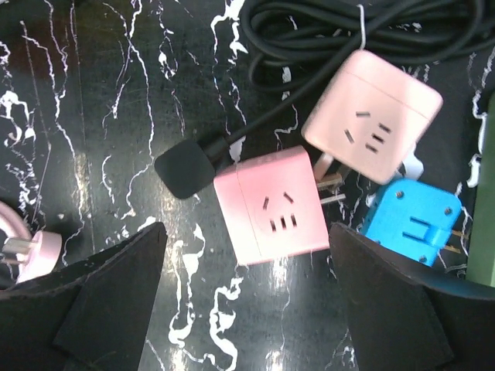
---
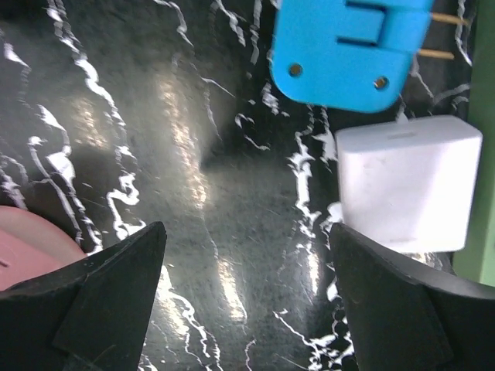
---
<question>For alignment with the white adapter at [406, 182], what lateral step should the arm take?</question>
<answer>6.8 cm right</answer>
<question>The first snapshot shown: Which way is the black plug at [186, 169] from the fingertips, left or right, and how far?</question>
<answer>4.1 cm left</answer>
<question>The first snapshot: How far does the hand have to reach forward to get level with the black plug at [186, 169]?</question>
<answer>roughly 6.0 cm</answer>
